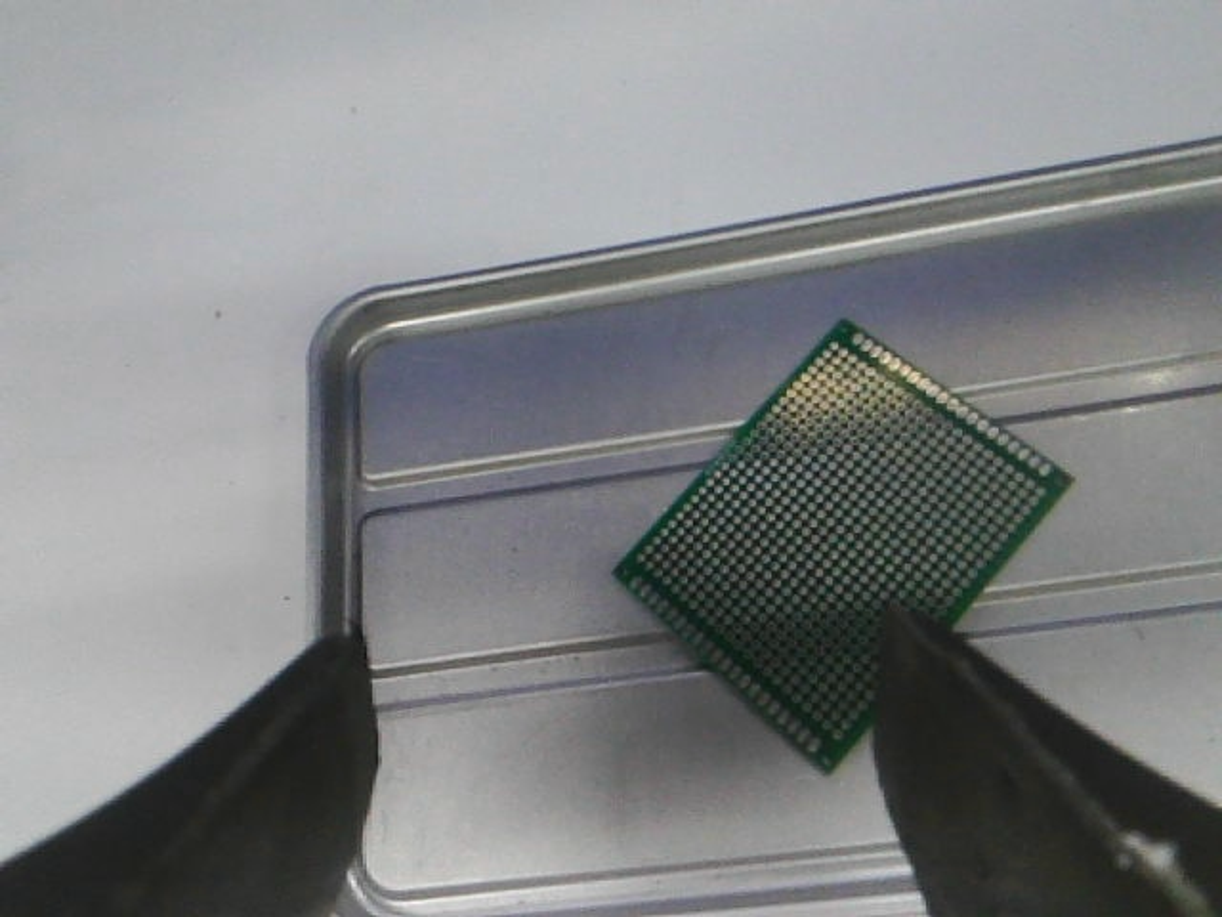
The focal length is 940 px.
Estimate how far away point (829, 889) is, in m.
0.18
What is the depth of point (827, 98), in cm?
24.7
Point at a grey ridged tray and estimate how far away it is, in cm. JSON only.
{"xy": [499, 304], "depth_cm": 23.6}
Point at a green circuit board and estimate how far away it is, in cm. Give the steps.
Pixel: (841, 537)
Edge pixels: (719, 675), (954, 394)
Size in the image = √((954 − 719)² + (675 − 394)²) = 366 px
True size ≈ 8.2 cm
Depth = focal length × true size / size in the image = 940 × 8.2 / 366 = 21.1 cm
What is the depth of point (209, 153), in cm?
27.1
